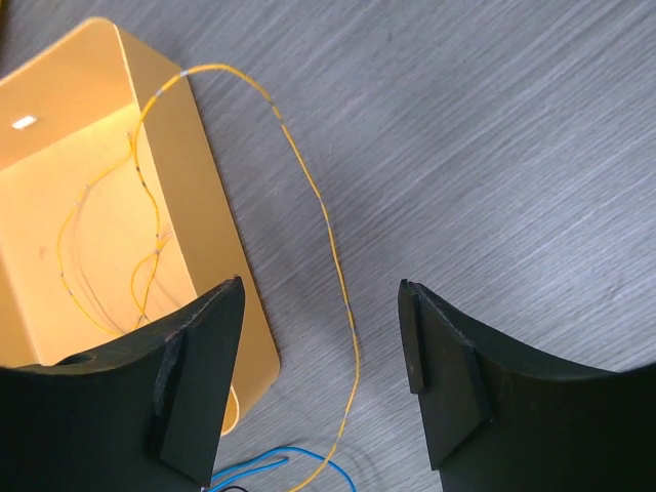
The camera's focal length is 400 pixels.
Question: Give me the range from the camera to the point at (502,476).
A. 72 mm B. 37 mm C. 19 mm
Answer: A

Question: Estimate depth: the point at (275,66).
A. 228 mm B. 147 mm
Answer: A

Question: Depth to the point at (222,242), please.
A. 221 mm B. 636 mm C. 375 mm
Answer: A

